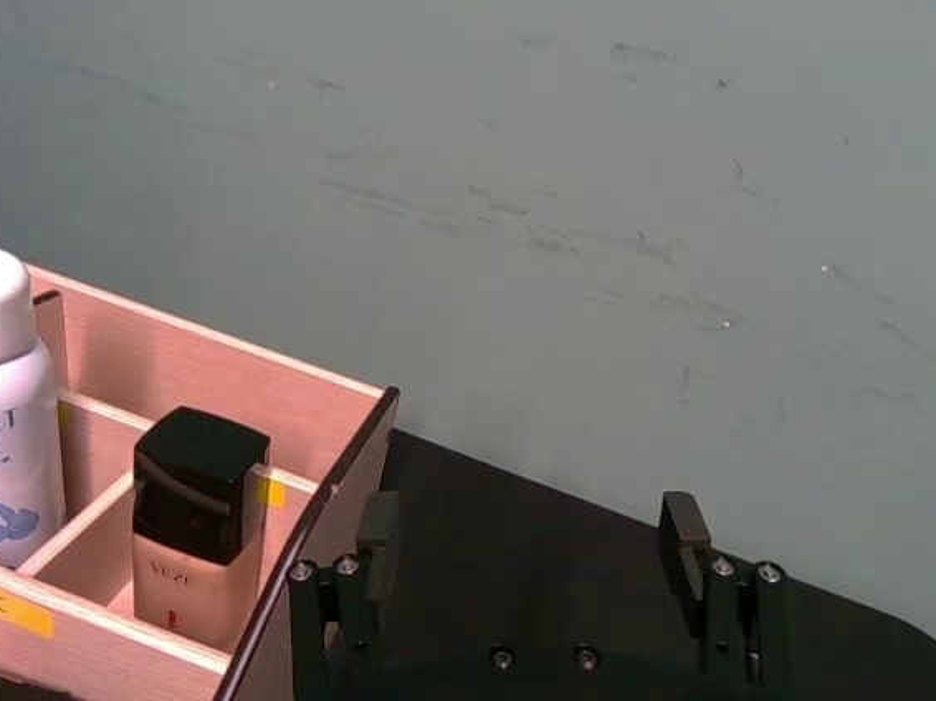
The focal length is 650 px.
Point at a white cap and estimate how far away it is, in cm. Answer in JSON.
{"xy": [5, 336], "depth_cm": 19.9}
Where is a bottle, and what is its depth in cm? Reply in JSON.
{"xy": [200, 462], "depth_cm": 21.1}
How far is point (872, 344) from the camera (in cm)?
38.2
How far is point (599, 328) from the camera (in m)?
0.420
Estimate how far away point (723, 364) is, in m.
0.410
